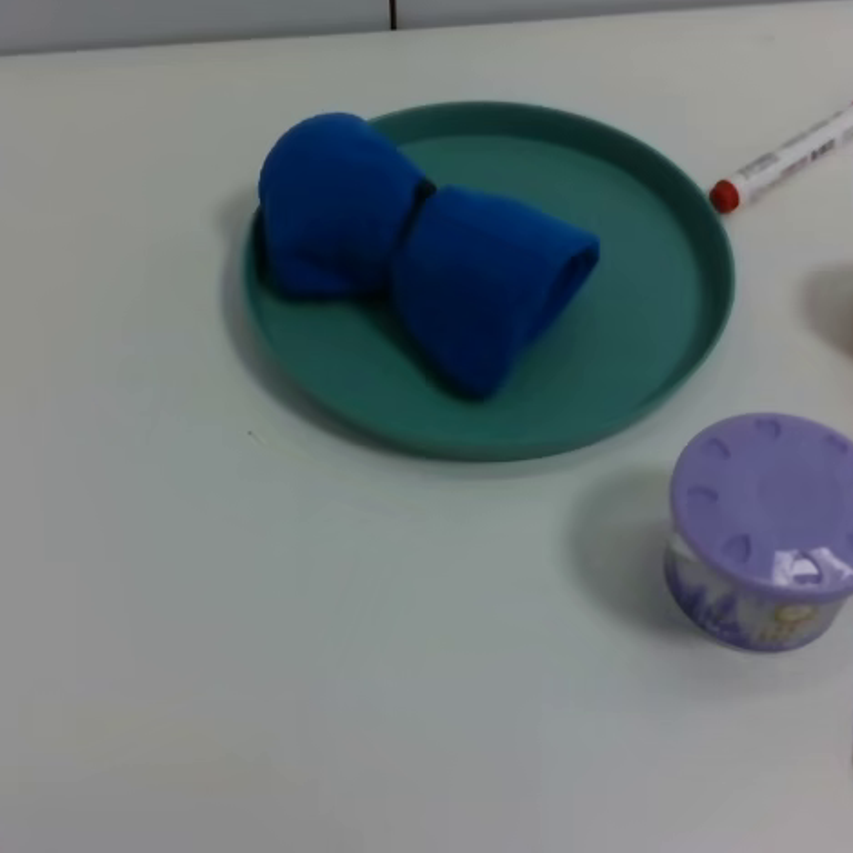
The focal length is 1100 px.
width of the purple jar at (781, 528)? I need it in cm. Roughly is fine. 9 centimetres wide.
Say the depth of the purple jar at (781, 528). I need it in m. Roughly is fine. Its depth is about 0.37 metres.
